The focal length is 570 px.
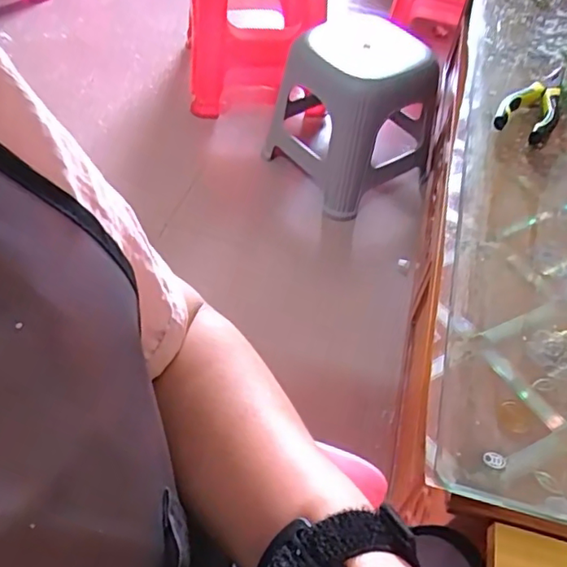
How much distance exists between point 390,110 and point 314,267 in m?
0.38

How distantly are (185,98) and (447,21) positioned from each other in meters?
0.72

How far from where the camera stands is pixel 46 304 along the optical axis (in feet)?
0.62

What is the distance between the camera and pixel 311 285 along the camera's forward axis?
132.4 centimetres

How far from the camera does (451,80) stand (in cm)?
139.6

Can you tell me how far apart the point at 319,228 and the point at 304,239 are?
55 mm

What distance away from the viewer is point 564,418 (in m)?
0.37

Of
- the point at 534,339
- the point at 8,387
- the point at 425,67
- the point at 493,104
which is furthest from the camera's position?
the point at 425,67

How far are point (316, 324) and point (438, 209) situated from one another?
1.464 feet

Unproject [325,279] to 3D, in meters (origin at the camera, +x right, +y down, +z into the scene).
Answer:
(0.096, -0.009, 1.294)

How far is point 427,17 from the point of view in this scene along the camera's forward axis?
5.142 ft

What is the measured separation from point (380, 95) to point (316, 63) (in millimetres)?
142

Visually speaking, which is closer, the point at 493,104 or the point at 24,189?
the point at 24,189

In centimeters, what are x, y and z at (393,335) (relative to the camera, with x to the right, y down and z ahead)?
(23.5, 11.1, 121.6)

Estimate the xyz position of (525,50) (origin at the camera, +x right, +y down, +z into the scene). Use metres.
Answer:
(0.287, -0.276, 0.672)

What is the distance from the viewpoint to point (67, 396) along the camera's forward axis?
19.2 cm

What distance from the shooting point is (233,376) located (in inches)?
12.41

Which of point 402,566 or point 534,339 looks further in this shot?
point 534,339

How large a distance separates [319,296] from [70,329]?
112.9 centimetres

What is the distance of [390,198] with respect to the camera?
4.055 ft

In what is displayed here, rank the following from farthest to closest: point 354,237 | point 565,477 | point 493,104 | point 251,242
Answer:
point 251,242
point 354,237
point 493,104
point 565,477

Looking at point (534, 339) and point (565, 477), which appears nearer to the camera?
point (565, 477)

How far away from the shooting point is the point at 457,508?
37.2 centimetres
